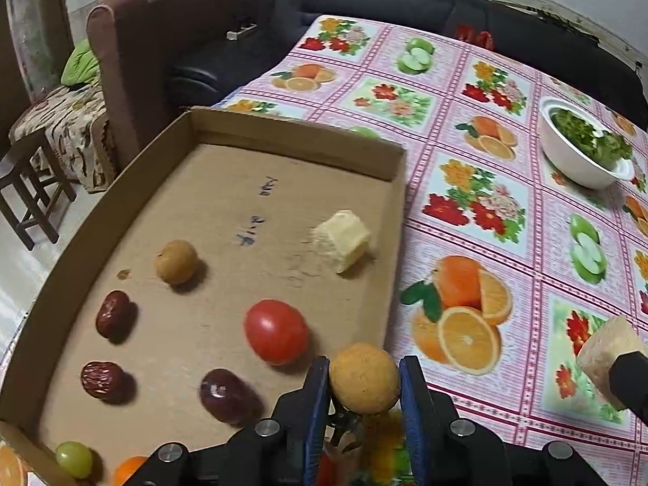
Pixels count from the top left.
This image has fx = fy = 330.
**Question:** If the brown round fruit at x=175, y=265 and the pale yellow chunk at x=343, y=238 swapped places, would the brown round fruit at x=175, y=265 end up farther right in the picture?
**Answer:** yes

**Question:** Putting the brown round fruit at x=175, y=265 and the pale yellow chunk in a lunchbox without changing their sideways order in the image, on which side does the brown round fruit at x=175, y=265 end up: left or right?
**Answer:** left

